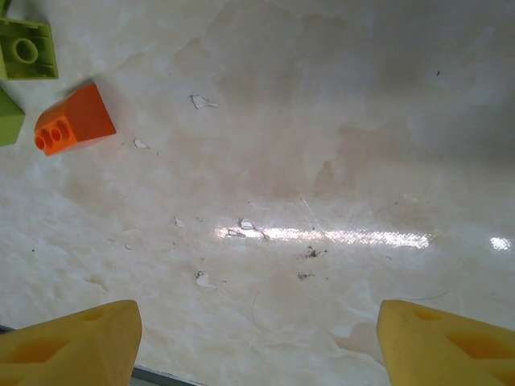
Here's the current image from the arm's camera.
**Relative to the gripper, is the green lego seen at (28, 48) positioned on the left or the right in this image?**
left

**If the orange lego seen at (75, 121) stays perfectly still, does the gripper have to move to the right to line up with it? (Y/N)**
N

**As the frame is displayed, does the green lego seen at (28, 48) sit down or up from the orange lego seen at (75, 121)?**
up

